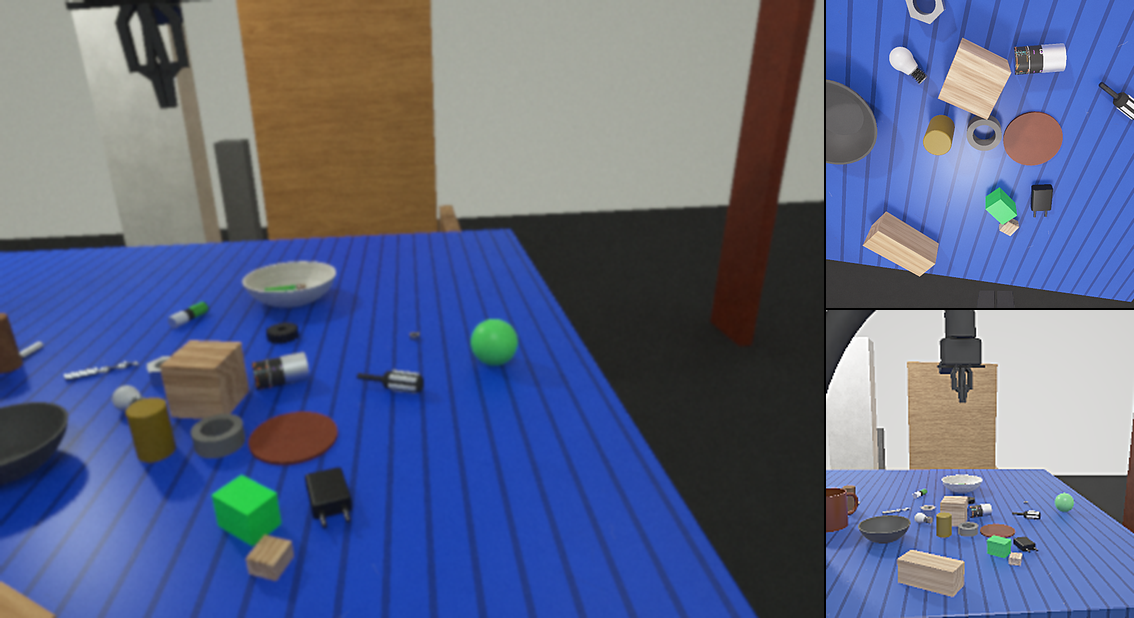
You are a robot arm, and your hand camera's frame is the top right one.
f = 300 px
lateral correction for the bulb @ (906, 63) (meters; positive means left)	0.109
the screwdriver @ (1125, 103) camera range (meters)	0.402
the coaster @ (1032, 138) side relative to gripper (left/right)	right
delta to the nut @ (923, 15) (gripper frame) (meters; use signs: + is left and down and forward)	0.084, -0.082, 0.292
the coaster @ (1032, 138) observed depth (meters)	0.441
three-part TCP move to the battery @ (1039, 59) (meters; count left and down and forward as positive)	-0.049, -0.036, 0.285
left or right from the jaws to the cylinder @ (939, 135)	left
